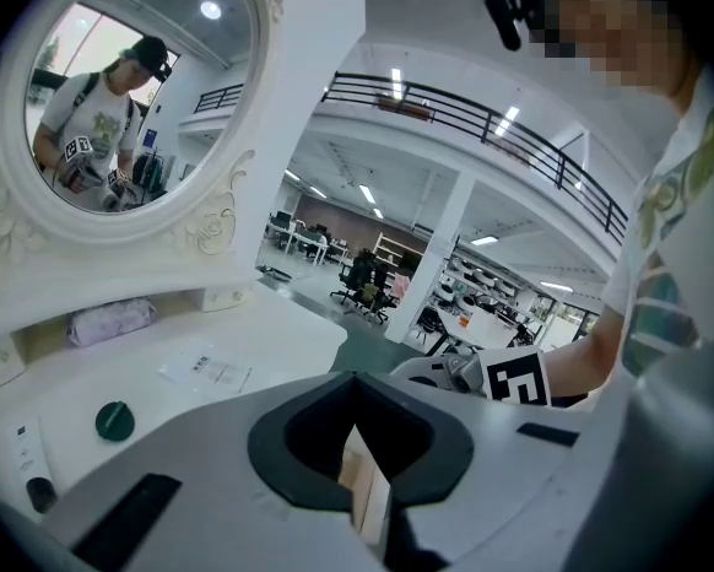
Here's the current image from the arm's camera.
Which lies at a shorter distance from the camera: the spot at pixel column 482, row 343 or the spot at pixel column 222, row 349?
the spot at pixel column 222, row 349
Please identify which of the spot at pixel column 330, row 139 and the spot at pixel column 401, row 259 is nearest the camera.
the spot at pixel column 330, row 139
Which is further off, the spot at pixel column 189, row 366 or the spot at pixel column 412, row 212?
the spot at pixel column 412, row 212
please estimate depth for the spot at pixel column 245, row 360
Report lengths in metres.
0.3 m
Quick check: how far is the spot at pixel column 412, row 212 from the spot at pixel column 401, row 259? Report lengths in metres.
1.1 m
Measure the straight-line distance from the spot at pixel column 245, row 360 to the spot at pixel column 330, row 139. Report lengths in metres.
3.3 m
